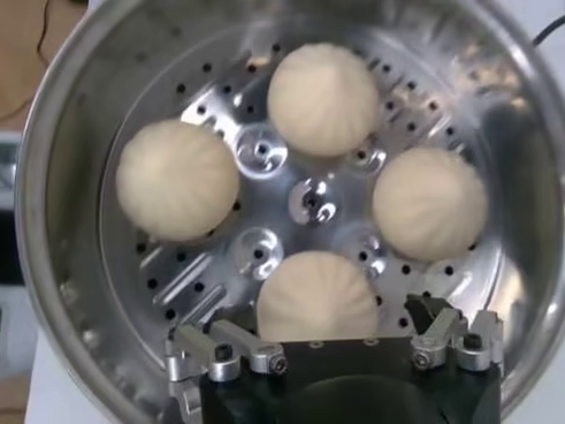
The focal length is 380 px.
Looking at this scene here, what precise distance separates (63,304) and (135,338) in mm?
62

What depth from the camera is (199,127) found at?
0.779 ft

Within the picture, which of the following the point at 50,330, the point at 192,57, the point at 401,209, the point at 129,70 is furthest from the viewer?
the point at 192,57

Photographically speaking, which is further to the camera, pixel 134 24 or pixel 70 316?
pixel 134 24

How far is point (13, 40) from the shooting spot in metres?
1.241

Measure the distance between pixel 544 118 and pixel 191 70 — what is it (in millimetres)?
237

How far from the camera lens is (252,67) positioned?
0.943 ft

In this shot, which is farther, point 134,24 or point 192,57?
point 192,57

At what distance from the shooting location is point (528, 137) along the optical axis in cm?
22.7

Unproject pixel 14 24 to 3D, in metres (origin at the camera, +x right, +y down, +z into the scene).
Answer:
(-0.833, -0.582, 1.250)

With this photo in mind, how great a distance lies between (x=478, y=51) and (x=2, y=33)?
1.478 meters

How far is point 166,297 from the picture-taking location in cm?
25.4

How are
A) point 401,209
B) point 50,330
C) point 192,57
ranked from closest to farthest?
point 50,330
point 401,209
point 192,57

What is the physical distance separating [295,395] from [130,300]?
0.514 ft

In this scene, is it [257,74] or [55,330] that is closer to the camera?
[55,330]

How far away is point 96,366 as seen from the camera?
7.09 inches

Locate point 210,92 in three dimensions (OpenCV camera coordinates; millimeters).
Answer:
(-52, -86, 281)

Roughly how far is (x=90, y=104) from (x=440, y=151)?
0.214 metres

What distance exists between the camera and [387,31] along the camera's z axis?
0.281 meters

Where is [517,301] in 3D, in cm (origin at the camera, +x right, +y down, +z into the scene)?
(14.4, 5.5, 21.9)

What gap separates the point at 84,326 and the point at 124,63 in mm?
156

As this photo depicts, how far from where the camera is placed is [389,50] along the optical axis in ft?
0.946

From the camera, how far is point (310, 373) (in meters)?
0.141
